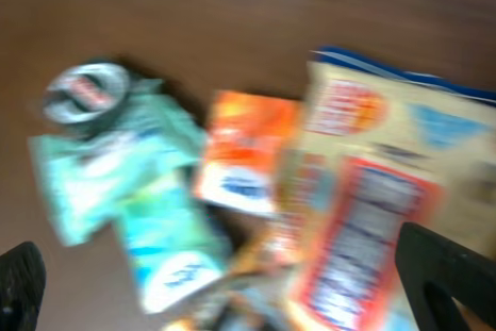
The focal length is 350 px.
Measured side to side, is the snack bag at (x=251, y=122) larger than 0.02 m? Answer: Yep
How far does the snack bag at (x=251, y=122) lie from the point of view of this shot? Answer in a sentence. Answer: The camera depth at the snack bag at (x=251, y=122) is 0.216 m.
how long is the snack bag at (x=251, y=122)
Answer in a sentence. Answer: Physically, the snack bag at (x=251, y=122) is about 0.072 m in length.
